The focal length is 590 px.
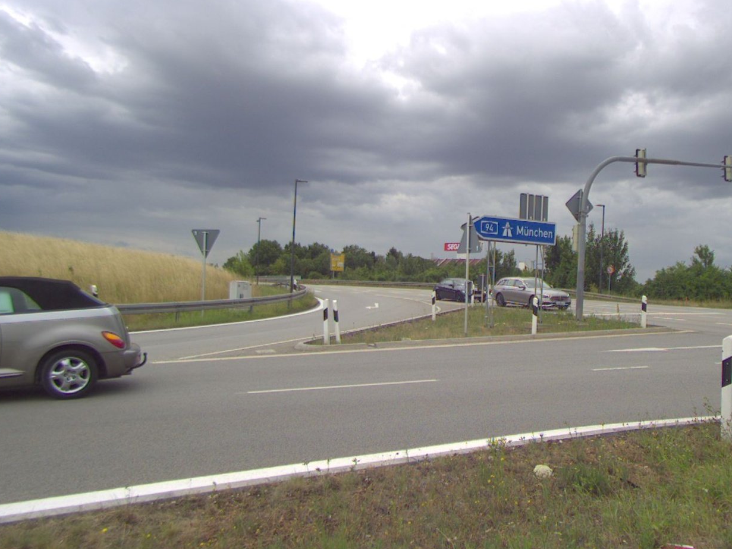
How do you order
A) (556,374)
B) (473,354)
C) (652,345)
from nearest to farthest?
(556,374) < (473,354) < (652,345)

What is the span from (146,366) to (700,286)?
43835mm

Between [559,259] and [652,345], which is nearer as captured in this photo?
[652,345]

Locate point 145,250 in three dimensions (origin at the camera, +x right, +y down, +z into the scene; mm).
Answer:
(-11666, -1211, 32834)

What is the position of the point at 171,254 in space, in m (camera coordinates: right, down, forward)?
(-11.47, -1.12, 36.43)

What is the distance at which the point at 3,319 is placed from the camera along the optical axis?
7545 millimetres

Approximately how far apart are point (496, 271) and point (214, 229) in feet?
159

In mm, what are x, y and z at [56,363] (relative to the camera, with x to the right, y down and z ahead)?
(-3817, 1072, 7691)

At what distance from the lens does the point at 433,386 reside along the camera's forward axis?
26.9 ft

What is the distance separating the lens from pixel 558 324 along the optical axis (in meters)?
18.1

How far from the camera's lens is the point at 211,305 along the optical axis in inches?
890

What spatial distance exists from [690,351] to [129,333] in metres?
10.8

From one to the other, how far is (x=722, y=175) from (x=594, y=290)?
2028 cm

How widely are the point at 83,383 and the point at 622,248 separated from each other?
48.4 m

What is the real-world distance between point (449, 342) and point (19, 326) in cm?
849

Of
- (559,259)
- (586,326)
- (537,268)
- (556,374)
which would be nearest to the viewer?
(556,374)

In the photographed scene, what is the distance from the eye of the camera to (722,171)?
76.0 ft

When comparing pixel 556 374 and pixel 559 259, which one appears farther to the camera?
pixel 559 259

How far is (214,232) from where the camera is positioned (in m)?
22.5

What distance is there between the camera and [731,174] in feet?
75.4

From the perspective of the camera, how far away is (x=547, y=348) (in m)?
12.4

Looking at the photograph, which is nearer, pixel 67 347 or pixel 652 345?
pixel 67 347

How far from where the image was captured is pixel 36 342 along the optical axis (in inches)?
301
